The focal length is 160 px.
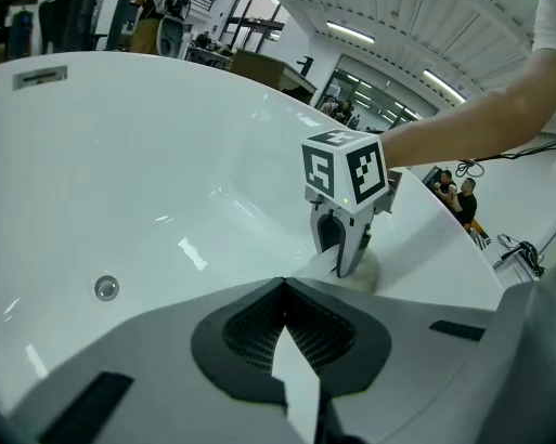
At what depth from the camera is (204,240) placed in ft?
1.75

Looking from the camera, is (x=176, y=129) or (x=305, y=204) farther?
(x=305, y=204)

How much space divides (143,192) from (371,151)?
52.3cm

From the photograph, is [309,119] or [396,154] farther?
[309,119]

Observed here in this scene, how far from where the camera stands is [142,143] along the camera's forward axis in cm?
30.8

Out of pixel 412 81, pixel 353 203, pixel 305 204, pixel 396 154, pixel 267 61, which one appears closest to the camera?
pixel 353 203

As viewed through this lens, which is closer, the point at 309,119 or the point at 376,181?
the point at 376,181

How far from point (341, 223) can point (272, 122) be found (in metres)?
0.52

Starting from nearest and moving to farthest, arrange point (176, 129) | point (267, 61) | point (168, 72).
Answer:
1. point (168, 72)
2. point (176, 129)
3. point (267, 61)

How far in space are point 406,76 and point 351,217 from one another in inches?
243.50

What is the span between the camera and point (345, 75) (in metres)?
3.78

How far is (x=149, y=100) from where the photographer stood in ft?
0.85

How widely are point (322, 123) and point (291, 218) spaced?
0.38 metres

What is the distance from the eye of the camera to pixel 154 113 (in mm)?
289

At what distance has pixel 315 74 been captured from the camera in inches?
157.89

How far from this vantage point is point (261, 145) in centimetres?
58.7

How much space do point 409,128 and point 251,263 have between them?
21.66 inches

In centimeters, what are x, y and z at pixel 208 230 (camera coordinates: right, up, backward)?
(-24.6, -3.2, -56.3)

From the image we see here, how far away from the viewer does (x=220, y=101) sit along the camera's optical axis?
0.42m

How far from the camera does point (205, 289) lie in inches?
17.54

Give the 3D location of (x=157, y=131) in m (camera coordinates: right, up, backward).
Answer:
(-0.309, 0.220, -0.323)

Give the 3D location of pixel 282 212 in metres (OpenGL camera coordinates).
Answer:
(0.017, 0.037, -0.658)

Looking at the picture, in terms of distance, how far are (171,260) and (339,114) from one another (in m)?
5.53
